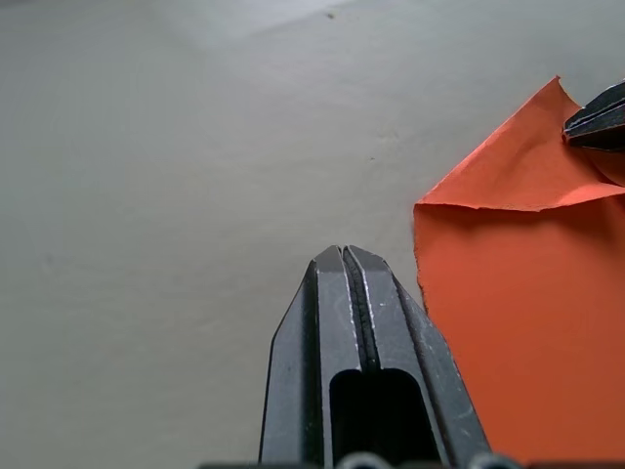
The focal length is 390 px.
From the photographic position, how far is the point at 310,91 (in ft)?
0.459

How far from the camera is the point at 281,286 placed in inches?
4.03

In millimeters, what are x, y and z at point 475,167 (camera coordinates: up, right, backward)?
(22, 57, -133)

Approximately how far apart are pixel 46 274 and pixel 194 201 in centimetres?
4.1

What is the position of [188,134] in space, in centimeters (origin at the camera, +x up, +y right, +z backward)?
(3.1, -3.9, -12.3)

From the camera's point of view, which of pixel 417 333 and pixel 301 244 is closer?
pixel 417 333

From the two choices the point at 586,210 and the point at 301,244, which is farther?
the point at 586,210

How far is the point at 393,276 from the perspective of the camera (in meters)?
0.076

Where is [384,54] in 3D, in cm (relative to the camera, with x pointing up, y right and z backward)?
(7.2, 3.0, -15.6)

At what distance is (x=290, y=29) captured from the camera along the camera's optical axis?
156mm

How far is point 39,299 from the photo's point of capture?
0.307 ft

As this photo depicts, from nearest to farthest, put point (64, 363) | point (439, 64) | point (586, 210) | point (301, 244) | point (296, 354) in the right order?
point (296, 354) < point (64, 363) < point (301, 244) < point (586, 210) < point (439, 64)

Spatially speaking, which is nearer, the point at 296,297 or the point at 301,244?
the point at 296,297

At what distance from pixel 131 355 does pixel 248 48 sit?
0.116 metres

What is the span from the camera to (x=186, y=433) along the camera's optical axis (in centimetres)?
8.2

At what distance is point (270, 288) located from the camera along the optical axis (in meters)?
0.102

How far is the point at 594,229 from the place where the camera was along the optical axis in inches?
4.96

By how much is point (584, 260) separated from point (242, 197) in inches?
4.24

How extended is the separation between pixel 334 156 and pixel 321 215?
0.077ft

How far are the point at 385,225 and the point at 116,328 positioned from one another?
77 mm

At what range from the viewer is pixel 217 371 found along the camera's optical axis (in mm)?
89

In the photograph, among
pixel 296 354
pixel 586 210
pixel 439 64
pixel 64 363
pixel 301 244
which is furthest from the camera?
pixel 439 64

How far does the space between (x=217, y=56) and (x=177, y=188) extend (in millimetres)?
60
